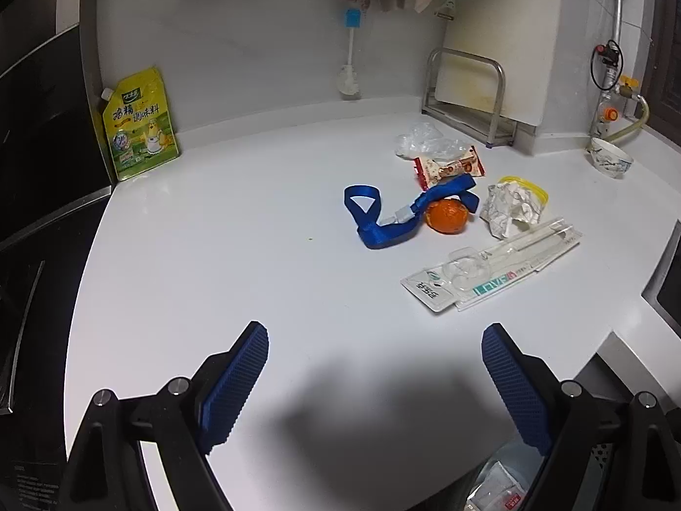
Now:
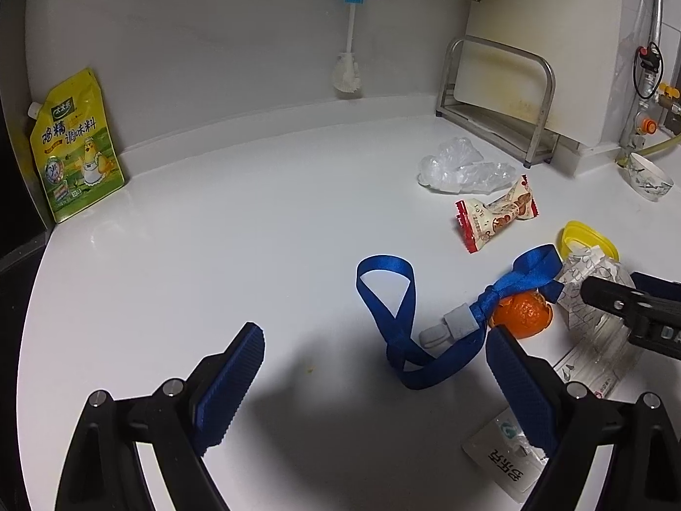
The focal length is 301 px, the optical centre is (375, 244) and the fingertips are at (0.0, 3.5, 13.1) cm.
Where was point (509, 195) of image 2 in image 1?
[457, 158]
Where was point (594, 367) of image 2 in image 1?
[511, 256]
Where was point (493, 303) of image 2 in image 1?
[425, 203]
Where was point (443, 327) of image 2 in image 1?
[394, 217]
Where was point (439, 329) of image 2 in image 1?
[391, 218]
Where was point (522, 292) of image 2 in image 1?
[445, 197]
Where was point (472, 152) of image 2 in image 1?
[434, 131]
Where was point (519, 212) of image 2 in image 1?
[464, 168]
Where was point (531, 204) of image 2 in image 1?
[477, 165]
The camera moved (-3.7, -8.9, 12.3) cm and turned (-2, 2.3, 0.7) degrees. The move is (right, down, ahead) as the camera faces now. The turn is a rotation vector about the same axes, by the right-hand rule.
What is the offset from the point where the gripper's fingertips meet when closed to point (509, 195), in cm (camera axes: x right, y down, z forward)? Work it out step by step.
In image 1: (457, 158)
Lens distortion: too large to triangulate
Depth ≈ 28.2 cm
Right of the camera ≈ 13.6 cm
Down from the camera ≈ -5.0 cm
Offset = (right, down, depth) − fingertips = (13.6, -5.0, 28.2) − (0.0, 3.5, 13.1) = (13.6, -8.5, 15.1) cm
Would closing now pinch that exact spot? no
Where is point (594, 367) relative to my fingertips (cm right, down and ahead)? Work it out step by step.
In image 1: (511, 256)
Lens distortion: too large to triangulate
Depth ≈ 16.8 cm
Right of the camera ≈ 16.5 cm
Down from the camera ≈ 9.2 cm
Offset = (right, down, depth) − fingertips = (16.5, 9.2, 16.8) − (0.0, 3.5, 13.1) = (16.5, 5.7, 3.7) cm
Would closing now pinch that exact spot? no
